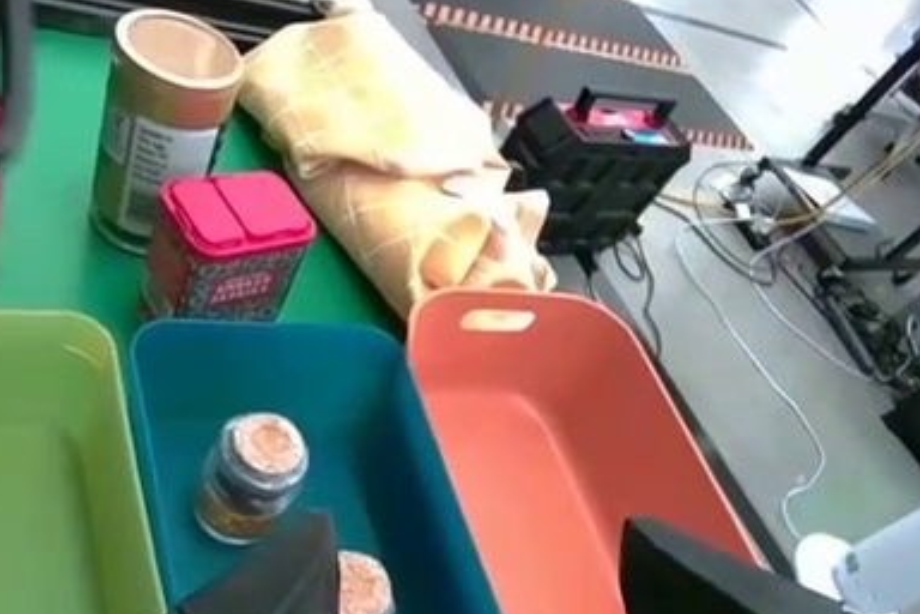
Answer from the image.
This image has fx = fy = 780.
Operator: Let me know the depth of the tiny shaker jar at (257, 456). [millimeters]
Robot: 312 mm
Operator: the tiny shaker jar at (257, 456), width
[millimeters]
Robot: 38 mm
Operator: The blue tray at (322, 372) to the tiny shaker jar at (257, 456), how far, in millimeters?
Robot: 80 mm
